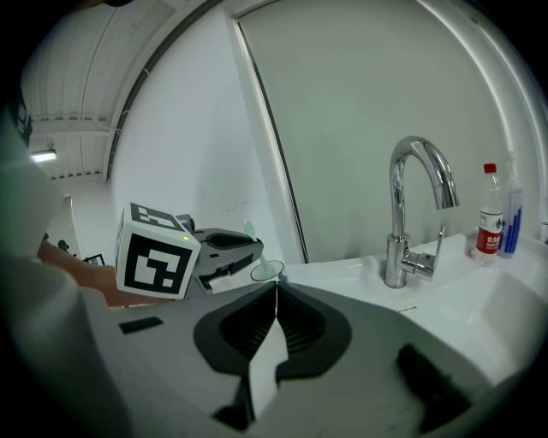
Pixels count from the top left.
Work out how far the point at (385,204) is from the camera's viewpoint.
Answer:
0.366 m.
Report the depth value at the cup.
Answer:
0.269 m.
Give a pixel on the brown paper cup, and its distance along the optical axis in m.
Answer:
Not in the image.
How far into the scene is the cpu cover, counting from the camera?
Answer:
Not visible.
